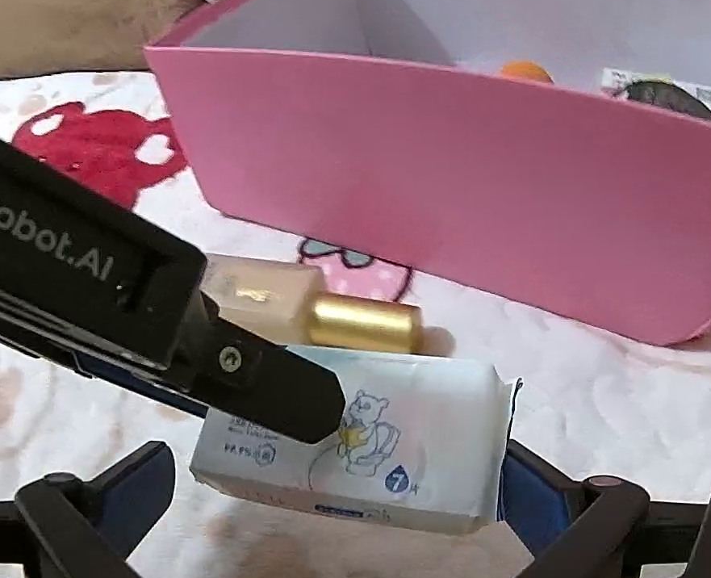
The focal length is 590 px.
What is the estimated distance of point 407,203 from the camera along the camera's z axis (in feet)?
0.858

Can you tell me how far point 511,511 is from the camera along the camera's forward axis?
0.119 metres

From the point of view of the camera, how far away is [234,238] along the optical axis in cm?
33.2

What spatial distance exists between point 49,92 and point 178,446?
0.488 metres

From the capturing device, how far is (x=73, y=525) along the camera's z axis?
72 mm

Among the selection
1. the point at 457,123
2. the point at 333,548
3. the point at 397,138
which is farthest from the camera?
the point at 397,138

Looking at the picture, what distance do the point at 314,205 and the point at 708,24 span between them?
26.6 cm

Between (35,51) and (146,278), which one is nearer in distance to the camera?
(146,278)

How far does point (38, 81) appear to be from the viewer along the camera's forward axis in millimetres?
584

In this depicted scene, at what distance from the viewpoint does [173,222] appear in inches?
13.85

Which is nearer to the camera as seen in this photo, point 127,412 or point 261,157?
point 127,412

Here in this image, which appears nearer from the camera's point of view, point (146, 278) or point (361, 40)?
point (146, 278)

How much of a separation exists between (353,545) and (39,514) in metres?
0.138

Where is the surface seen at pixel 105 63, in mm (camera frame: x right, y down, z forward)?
(-246, -227, 533)

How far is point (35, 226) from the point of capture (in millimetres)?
70

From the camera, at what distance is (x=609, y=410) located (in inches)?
8.53

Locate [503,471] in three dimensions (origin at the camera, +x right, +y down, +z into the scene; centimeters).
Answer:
(3.3, 3.9, 12.4)

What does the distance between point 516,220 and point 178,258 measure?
0.177 m

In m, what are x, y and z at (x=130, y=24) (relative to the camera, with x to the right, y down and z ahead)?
(-0.210, -0.253, 0.503)

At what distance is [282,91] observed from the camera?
0.249m

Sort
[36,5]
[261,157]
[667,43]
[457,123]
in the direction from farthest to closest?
1. [36,5]
2. [667,43]
3. [261,157]
4. [457,123]

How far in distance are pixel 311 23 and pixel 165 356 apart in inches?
14.18

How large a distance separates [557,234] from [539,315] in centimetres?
4.6
